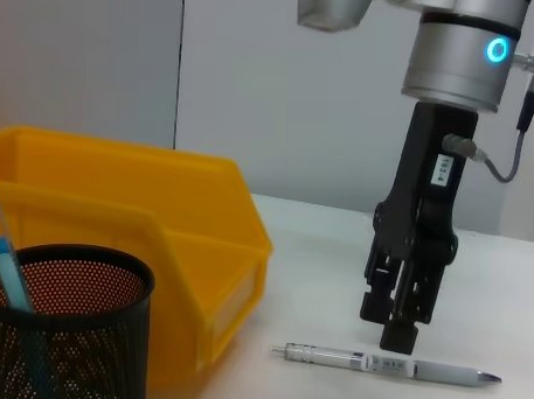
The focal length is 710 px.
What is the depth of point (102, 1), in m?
0.658
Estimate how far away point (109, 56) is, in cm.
68.7
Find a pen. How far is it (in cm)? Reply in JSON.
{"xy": [389, 363], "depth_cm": 47.2}
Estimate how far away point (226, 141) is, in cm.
87.1
